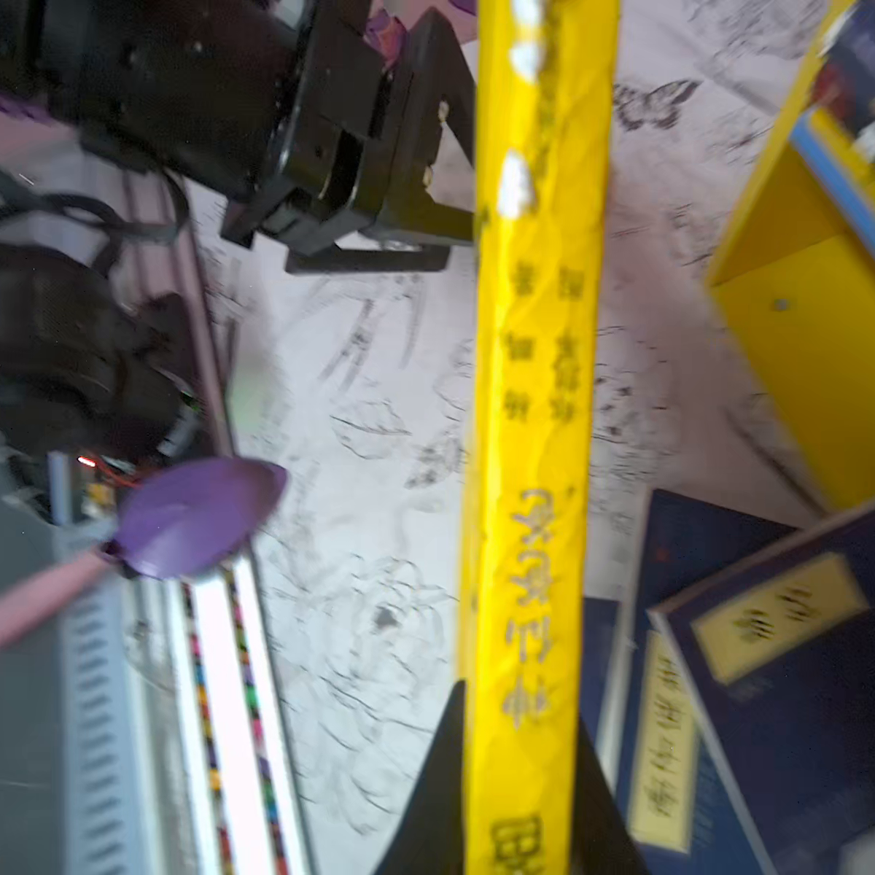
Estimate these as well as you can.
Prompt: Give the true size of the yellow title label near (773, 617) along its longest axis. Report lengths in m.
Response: 0.096 m.

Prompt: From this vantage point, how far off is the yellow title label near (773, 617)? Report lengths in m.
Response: 0.272 m.

